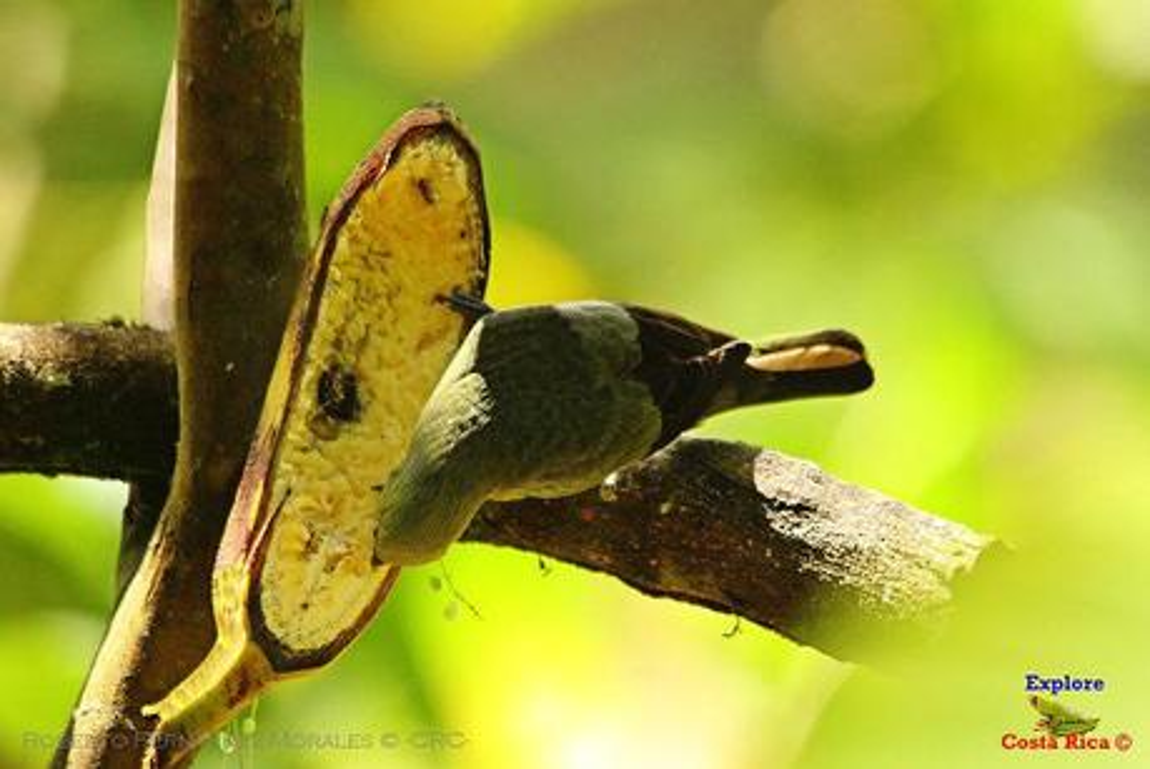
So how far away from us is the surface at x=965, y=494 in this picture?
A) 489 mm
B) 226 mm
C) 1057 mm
C)

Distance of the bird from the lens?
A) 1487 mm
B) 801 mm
B)

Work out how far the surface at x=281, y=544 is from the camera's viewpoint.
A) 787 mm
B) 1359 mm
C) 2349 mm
A)

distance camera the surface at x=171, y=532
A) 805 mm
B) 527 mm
A)

